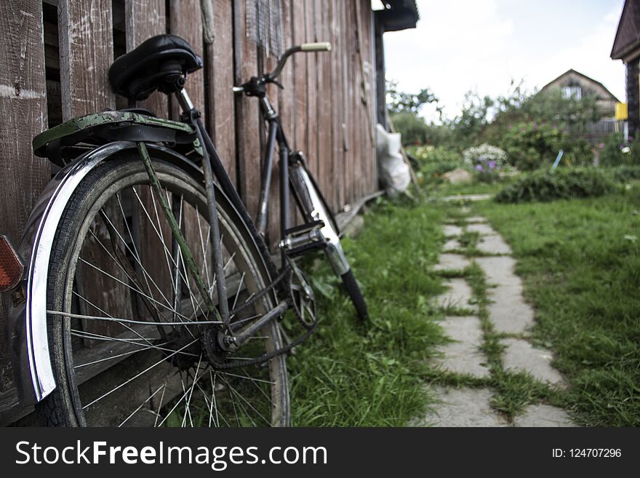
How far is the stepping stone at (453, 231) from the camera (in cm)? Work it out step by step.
Opposite edges: (442, 230), (462, 230)
Actual span ≈ 19.4 cm
Apparent span = 462 - 442 = 20 px
Focal length ≈ 520 px
Depth = focal length * actual span / apparent span = 520 * 19.4 / 20 = 504.4 cm
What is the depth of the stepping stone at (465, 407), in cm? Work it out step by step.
Opposite edges: (423, 423), (507, 423)
Actual span ≈ 30.6 cm
Apparent span = 507 - 423 = 84 px
Depth = focal length * actual span / apparent span = 520 * 30.6 / 84 = 189.4 cm
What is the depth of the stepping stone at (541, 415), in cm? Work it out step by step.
Opposite edges: (513, 422), (574, 422)
Actual span ≈ 21.1 cm
Apparent span = 574 - 513 = 61 px
Depth = focal length * actual span / apparent span = 520 * 21.1 / 61 = 179.9 cm
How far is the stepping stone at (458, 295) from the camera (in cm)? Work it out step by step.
Opposite edges: (436, 299), (474, 299)
Actual span ≈ 22.9 cm
Apparent span = 474 - 436 = 38 px
Depth = focal length * actual span / apparent span = 520 * 22.9 / 38 = 313.4 cm
